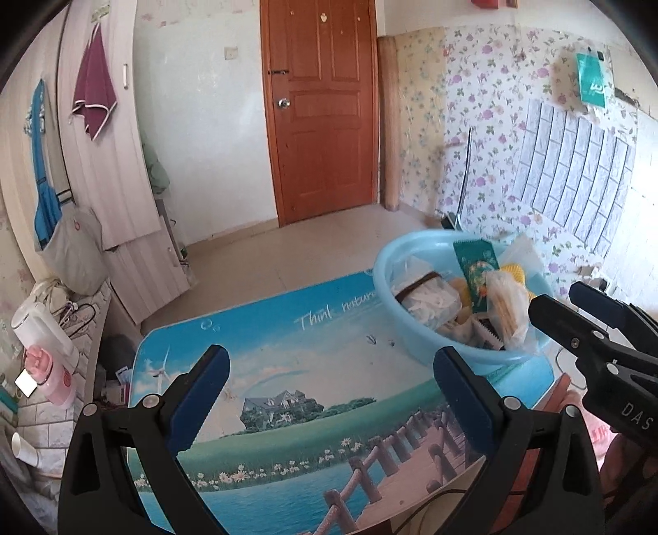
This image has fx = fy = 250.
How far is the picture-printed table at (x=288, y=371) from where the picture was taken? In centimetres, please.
Approximately 28.7 cm
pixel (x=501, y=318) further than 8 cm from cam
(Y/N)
Y
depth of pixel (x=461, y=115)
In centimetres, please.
Approximately 112.2 cm
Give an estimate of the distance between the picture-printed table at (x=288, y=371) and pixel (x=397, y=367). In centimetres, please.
Approximately 13.1 cm
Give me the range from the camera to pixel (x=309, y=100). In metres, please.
Approximately 1.346 m
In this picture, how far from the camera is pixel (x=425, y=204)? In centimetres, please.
Approximately 169.2 cm
